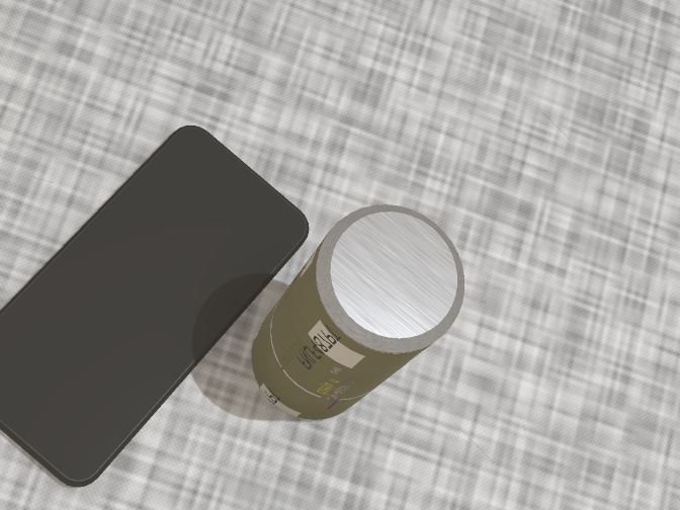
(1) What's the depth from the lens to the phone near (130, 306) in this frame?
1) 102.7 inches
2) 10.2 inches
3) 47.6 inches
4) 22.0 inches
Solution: 4) 22.0 inches
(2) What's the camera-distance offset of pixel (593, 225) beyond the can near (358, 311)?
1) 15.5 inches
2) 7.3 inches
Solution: 2) 7.3 inches
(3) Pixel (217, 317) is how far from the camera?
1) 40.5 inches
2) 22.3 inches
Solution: 2) 22.3 inches
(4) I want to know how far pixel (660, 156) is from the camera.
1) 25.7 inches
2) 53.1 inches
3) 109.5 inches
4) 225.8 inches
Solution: 1) 25.7 inches
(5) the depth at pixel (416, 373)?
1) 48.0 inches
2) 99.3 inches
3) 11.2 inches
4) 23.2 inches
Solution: 4) 23.2 inches
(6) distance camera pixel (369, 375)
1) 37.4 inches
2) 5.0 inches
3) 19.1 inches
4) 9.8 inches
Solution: 3) 19.1 inches
